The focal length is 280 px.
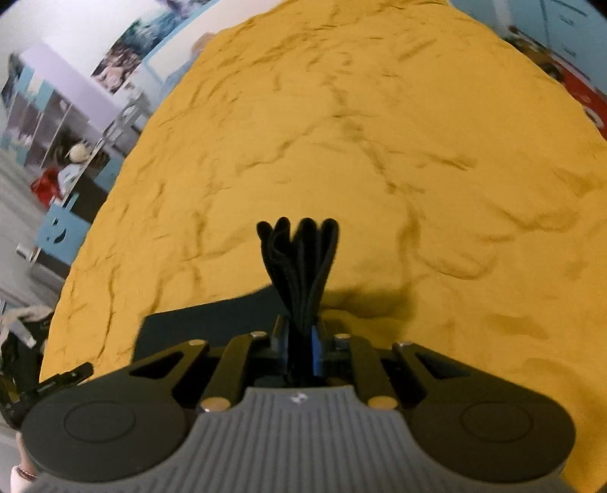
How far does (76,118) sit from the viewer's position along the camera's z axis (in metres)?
1.581

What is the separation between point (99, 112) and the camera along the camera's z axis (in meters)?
1.615

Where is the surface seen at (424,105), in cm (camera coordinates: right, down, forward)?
(19.5, -23.3, 36.5)

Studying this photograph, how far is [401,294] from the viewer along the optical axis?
0.248 metres

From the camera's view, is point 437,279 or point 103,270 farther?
point 103,270

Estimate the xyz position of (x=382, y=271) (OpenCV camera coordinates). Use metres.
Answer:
(0.082, 0.016, 0.270)

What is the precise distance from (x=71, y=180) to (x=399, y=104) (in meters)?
2.602

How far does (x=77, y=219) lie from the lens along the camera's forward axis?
1673 millimetres

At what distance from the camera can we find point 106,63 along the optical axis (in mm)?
1393

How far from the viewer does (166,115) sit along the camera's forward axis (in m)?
1.112

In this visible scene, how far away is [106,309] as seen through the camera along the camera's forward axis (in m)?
0.604

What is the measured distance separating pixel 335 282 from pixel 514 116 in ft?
1.094

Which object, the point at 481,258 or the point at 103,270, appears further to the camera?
the point at 103,270

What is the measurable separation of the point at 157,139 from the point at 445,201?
1.198m

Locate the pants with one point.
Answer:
(299, 265)

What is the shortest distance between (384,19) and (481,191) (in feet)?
2.665

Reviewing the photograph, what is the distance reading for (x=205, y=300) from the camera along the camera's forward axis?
15.88 inches
